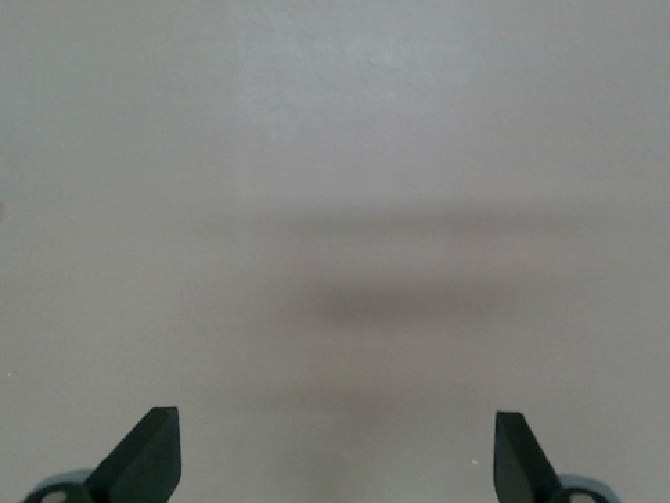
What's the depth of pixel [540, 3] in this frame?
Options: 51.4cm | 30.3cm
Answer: 51.4cm
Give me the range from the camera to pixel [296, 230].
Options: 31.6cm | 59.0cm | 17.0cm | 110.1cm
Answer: 59.0cm
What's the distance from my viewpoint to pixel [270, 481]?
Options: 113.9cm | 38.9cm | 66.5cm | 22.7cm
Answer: 66.5cm
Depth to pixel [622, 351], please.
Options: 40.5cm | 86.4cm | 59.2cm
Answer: 59.2cm
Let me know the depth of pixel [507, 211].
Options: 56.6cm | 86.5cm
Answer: 56.6cm
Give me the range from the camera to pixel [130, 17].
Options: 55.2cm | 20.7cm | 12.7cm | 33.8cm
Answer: 55.2cm
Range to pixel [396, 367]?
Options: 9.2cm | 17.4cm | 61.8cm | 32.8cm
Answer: 61.8cm
